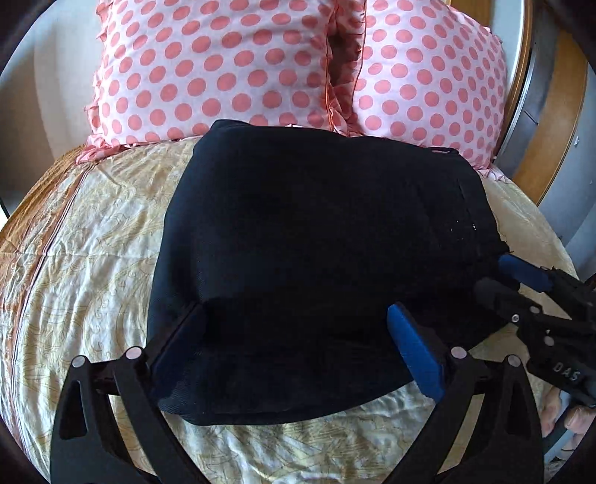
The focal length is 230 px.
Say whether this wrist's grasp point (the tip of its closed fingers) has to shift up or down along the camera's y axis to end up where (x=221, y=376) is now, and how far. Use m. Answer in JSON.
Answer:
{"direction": "down", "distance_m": 0.027}

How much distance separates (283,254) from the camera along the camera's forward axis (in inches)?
4.59

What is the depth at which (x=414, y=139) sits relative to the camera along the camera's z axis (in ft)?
1.102

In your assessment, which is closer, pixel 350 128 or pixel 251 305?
pixel 251 305

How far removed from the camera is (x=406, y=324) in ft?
0.288

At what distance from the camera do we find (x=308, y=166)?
0.152 metres

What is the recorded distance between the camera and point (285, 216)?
12.8 centimetres

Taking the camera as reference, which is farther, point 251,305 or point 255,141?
point 255,141

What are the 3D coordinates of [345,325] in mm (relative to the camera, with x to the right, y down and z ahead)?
(24, 40, 106)

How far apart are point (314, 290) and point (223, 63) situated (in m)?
0.327

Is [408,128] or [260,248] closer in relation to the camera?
[260,248]

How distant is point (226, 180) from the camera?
13.4 cm

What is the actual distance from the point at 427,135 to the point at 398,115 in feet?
0.219

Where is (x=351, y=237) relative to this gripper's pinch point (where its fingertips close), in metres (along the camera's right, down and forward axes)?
(0.032, -0.038, 0.001)

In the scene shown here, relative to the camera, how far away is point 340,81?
340 millimetres

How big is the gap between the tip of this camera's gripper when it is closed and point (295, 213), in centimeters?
5.2

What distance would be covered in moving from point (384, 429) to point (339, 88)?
466 mm

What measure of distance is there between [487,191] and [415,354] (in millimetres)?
425

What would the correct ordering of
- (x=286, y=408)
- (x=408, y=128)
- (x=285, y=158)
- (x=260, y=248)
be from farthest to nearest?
(x=408, y=128) → (x=285, y=158) → (x=260, y=248) → (x=286, y=408)

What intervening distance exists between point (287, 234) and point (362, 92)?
348 mm

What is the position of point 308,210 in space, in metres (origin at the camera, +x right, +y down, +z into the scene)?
(0.007, -0.020, 0.134)

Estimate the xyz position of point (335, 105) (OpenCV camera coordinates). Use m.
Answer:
(0.063, -0.228, 0.325)

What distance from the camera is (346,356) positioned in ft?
0.323

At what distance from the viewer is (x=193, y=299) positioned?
0.102 meters

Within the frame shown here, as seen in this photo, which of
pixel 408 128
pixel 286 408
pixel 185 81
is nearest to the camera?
pixel 286 408

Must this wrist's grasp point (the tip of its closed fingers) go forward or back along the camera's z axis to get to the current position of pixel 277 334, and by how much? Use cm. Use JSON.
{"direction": "back", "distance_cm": 3.0}

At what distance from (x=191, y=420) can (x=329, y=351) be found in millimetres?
84
